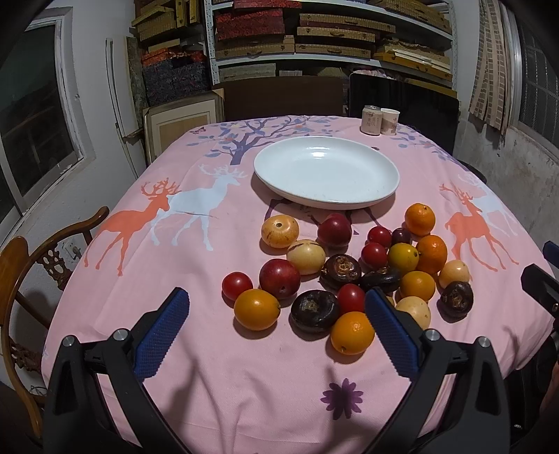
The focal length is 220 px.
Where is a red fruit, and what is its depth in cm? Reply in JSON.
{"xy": [280, 278], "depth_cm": 18.8}
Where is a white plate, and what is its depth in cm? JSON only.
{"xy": [319, 172], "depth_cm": 38.1}
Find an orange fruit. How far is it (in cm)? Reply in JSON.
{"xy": [352, 333], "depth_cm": 14.3}
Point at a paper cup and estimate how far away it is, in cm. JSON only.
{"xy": [391, 115], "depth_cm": 53.8}
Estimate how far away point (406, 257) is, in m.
0.195
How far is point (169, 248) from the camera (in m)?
0.257
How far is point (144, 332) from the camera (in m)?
0.065
